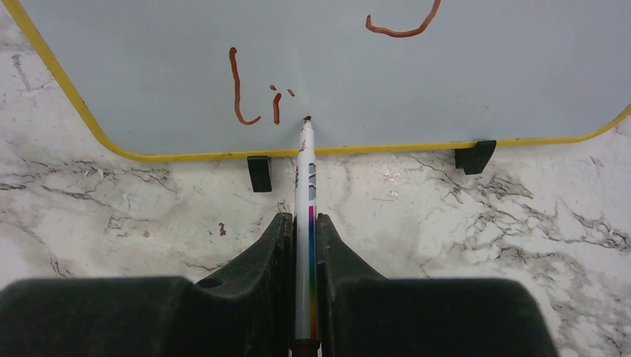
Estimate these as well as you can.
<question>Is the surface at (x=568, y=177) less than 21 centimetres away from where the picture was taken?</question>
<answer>no</answer>
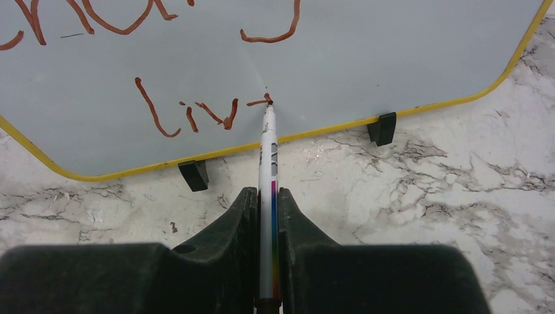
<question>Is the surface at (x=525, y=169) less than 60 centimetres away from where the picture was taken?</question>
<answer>yes</answer>
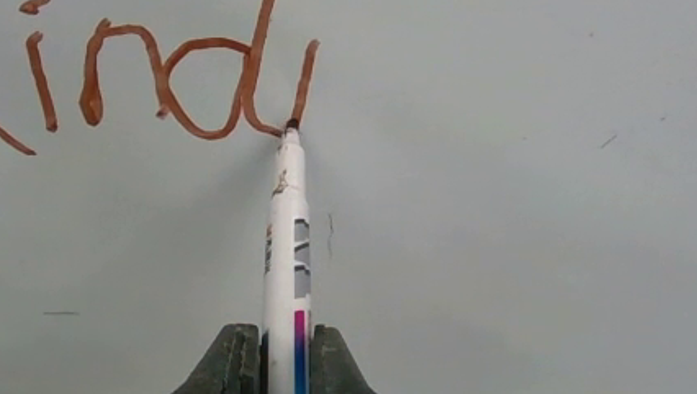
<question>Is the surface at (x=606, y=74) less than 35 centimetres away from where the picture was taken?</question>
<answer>yes</answer>
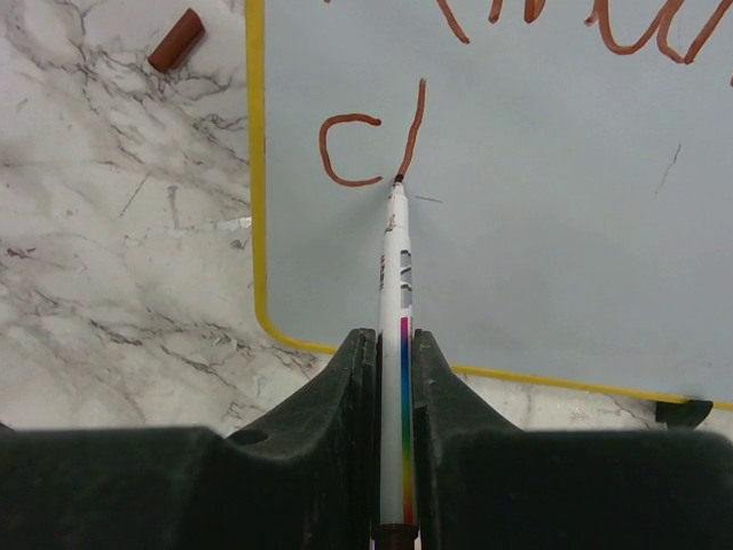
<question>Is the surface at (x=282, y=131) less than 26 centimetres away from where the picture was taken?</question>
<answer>yes</answer>
